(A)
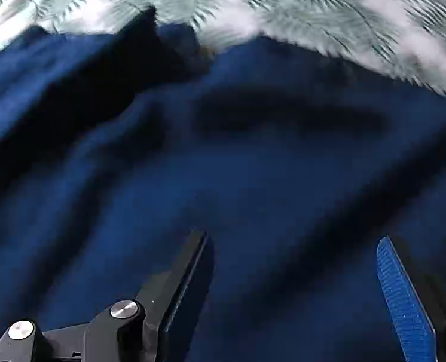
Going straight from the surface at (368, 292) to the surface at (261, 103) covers 13.6 cm.
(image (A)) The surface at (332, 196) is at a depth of 18.2 cm.
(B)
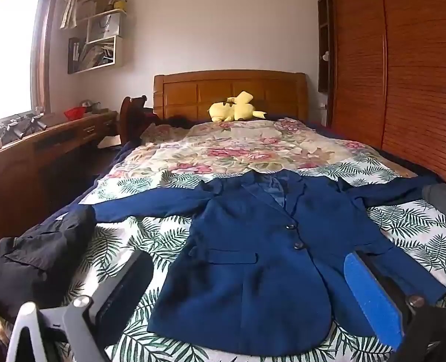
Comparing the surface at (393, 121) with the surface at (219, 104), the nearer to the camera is the surface at (393, 121).
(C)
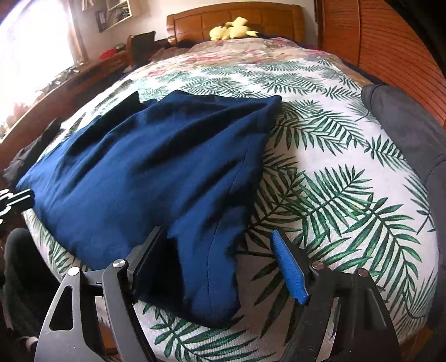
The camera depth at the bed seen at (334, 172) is 15.2 cm.
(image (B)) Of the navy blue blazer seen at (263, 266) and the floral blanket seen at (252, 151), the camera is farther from the floral blanket.
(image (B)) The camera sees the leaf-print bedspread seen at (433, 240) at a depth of 36.2 cm.
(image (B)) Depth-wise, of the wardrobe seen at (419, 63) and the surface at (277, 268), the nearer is the surface at (277, 268).
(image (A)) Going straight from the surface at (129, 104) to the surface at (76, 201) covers 8.8 cm.
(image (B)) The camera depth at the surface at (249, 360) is 22.3 cm.
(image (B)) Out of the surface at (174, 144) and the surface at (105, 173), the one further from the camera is the surface at (174, 144).
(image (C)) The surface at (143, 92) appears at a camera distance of 50.9 cm.
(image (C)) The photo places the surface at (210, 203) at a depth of 12.4 cm.
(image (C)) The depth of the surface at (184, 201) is 13.2 cm.
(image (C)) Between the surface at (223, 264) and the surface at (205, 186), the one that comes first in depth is the surface at (223, 264).
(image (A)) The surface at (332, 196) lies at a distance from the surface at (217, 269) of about 6.9 cm.
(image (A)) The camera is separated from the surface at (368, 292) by 15.2 cm.
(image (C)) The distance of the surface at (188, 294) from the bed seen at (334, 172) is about 17.5 cm.
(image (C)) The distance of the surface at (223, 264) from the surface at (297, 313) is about 6.2 cm.
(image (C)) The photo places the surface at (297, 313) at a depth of 7.9 cm.
